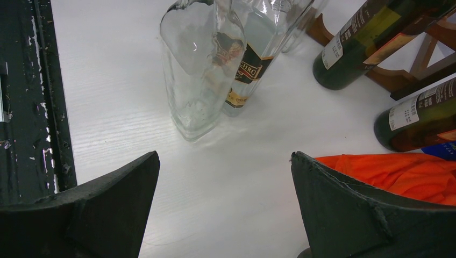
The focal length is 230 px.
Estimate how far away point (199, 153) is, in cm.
32.7
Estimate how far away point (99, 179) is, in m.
0.097
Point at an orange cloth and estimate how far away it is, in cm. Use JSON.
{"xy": [415, 176], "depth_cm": 32.5}
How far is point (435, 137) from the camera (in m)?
0.309
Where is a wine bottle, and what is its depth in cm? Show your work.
Position in the image: (415, 126)
Edge pixels: (413, 97), (424, 147)
Size in pixels = √((424 − 413)² + (147 − 97)²) = 51 px
Actual size ≈ 7.4 cm
Depth = focal length × actual size ÷ size in pixels = 230 × 7.4 ÷ 51 = 33.4 cm
